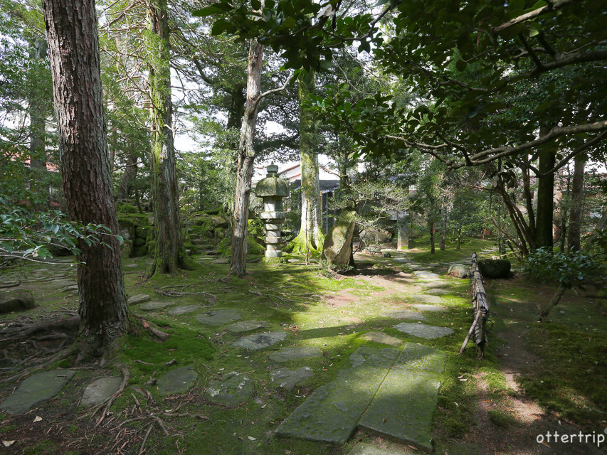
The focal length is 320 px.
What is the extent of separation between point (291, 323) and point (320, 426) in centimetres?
231

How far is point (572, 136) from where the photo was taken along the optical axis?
193 centimetres

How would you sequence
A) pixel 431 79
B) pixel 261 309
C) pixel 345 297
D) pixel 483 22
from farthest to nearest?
1. pixel 345 297
2. pixel 261 309
3. pixel 431 79
4. pixel 483 22

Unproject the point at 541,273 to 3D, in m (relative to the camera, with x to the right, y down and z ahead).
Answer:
(2.00, 0.39, 2.69)

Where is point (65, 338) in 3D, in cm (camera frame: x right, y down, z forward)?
(-239, 111, 314)

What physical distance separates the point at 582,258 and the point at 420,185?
411 inches

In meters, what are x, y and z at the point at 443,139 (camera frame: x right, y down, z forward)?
(0.89, -0.56, 2.02)

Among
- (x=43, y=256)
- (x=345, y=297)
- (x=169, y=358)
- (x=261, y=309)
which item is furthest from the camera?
(x=345, y=297)

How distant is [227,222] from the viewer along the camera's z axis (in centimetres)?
1327

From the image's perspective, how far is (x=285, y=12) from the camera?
1267 mm

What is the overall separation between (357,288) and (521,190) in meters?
6.57

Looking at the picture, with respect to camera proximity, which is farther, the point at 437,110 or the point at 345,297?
the point at 345,297

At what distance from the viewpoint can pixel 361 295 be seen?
5938mm

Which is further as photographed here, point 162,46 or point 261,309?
point 162,46

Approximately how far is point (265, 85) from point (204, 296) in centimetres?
973

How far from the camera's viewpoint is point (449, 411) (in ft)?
7.23

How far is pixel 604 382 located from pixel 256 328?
3320mm

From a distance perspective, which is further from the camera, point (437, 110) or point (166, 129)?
point (166, 129)

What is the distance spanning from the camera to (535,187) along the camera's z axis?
7.97 metres

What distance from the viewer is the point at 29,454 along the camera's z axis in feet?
5.69

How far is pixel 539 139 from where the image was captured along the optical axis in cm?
163

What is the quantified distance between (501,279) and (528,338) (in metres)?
4.39

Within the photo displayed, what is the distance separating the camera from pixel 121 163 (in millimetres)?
12997
